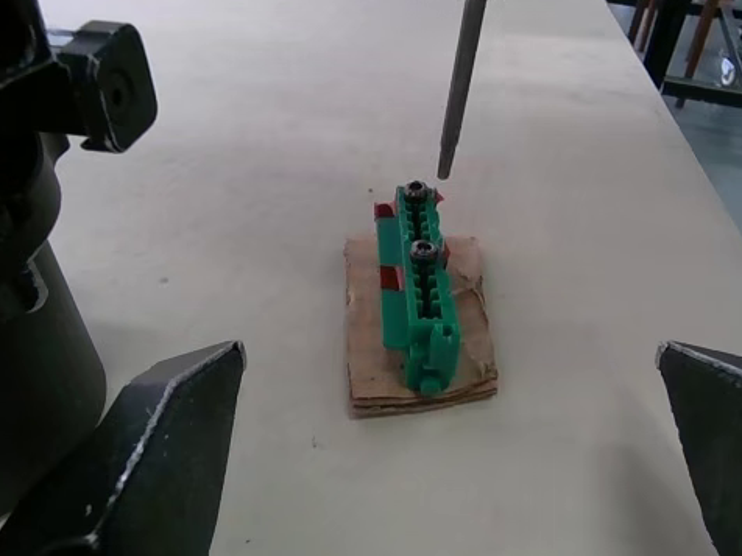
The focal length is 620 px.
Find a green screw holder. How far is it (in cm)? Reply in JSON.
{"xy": [421, 326], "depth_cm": 10.5}
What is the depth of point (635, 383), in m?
0.118
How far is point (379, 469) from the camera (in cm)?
10.2
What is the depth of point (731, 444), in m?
0.079
